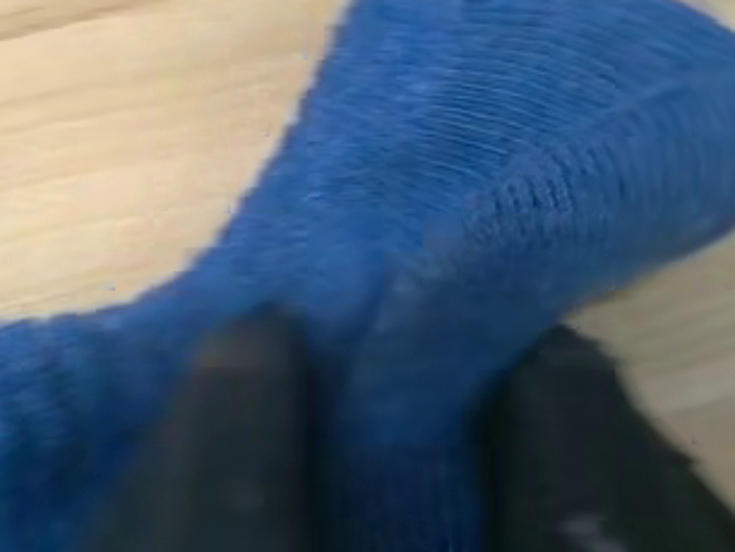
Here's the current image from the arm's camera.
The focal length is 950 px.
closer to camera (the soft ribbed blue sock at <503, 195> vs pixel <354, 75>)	the soft ribbed blue sock at <503, 195>
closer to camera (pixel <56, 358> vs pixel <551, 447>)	pixel <551, 447>
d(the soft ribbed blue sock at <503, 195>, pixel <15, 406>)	50 mm
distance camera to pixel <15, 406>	88 mm
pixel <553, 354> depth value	78 mm
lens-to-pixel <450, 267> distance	83 mm
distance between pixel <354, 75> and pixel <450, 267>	37 mm
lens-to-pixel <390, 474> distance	79 mm
